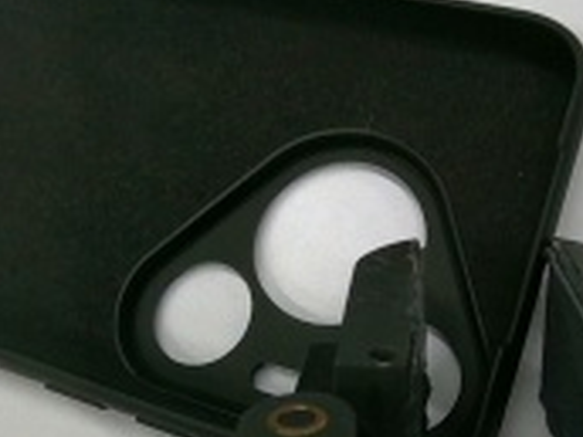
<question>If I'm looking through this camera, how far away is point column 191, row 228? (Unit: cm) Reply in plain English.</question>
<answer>Estimated at 13.1 cm.</answer>
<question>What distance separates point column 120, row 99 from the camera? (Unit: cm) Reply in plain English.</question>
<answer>Roughly 14.6 cm.</answer>
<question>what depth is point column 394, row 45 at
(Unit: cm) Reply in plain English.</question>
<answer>It's 13.3 cm away.</answer>
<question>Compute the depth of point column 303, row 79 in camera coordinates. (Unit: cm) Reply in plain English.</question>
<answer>Maybe 13.6 cm.</answer>
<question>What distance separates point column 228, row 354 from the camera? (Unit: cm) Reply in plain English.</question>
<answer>I'd estimate 12.2 cm.</answer>
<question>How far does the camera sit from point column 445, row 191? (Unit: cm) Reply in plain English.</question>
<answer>I'd estimate 12.0 cm.</answer>
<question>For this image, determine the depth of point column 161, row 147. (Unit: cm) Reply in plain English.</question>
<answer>Its depth is about 14.0 cm.</answer>
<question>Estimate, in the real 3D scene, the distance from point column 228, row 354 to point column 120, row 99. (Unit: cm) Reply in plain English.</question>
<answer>Straight line: 5.4 cm.</answer>
